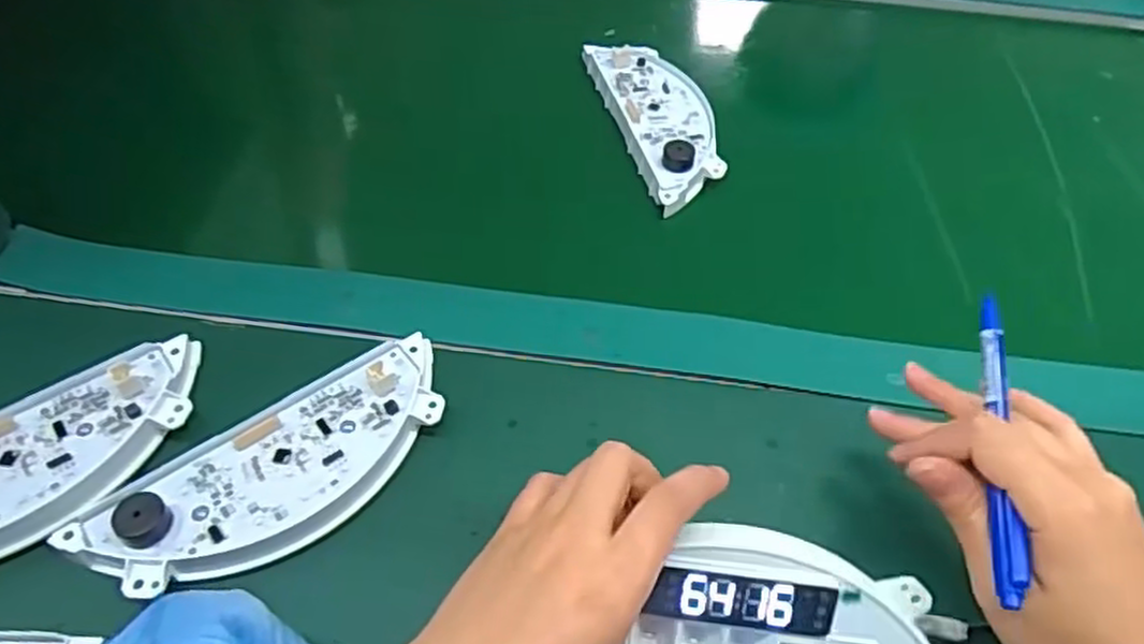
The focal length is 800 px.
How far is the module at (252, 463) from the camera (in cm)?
37.1
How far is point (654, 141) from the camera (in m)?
0.556
